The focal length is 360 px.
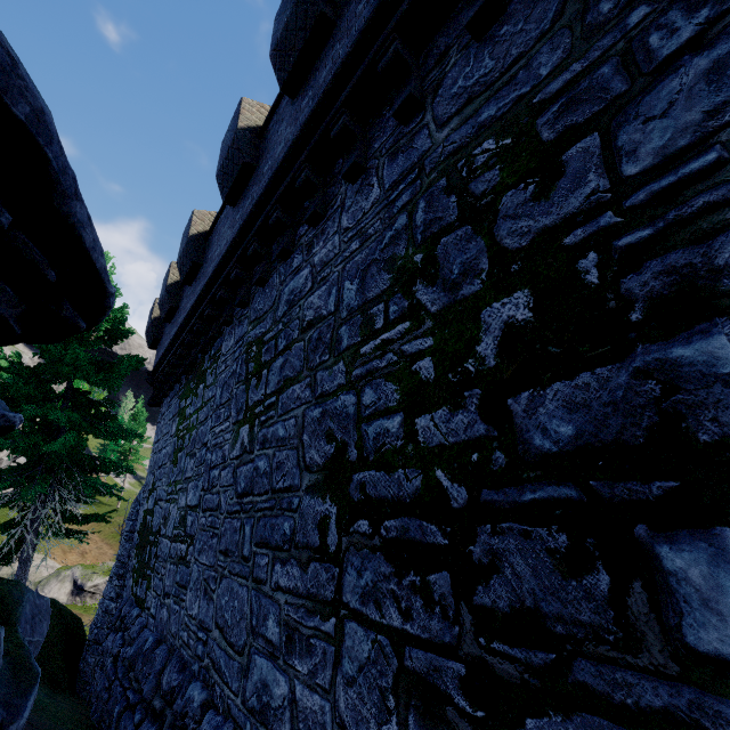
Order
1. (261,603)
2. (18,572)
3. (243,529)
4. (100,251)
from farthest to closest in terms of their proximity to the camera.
(18,572) > (100,251) > (243,529) > (261,603)

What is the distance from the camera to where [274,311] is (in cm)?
628

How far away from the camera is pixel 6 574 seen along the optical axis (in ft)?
111

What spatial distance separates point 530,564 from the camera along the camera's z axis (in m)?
2.04

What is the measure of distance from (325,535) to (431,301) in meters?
2.51

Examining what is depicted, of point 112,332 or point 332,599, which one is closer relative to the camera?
point 332,599

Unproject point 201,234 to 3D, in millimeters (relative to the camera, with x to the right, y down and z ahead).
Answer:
(-4800, -3830, 10703)

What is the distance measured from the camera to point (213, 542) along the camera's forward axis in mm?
6211

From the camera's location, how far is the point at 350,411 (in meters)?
3.79

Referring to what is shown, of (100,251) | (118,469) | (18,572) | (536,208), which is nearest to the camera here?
(536,208)

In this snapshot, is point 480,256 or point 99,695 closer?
point 480,256

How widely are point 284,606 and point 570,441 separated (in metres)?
3.59

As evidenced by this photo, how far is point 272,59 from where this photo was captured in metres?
6.20

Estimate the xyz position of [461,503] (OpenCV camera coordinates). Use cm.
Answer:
(66, 94, 249)

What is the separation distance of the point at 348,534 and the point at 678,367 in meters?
2.80

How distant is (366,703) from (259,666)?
201 centimetres

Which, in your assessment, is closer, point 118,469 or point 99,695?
point 99,695

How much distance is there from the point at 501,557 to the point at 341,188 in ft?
15.9

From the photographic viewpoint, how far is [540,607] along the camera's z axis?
6.42 ft

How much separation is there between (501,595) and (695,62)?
3105mm

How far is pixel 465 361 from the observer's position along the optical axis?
2721 mm

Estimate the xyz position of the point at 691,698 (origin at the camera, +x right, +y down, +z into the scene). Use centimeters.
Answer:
(130, 132, 145)

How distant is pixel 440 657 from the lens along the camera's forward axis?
236 cm
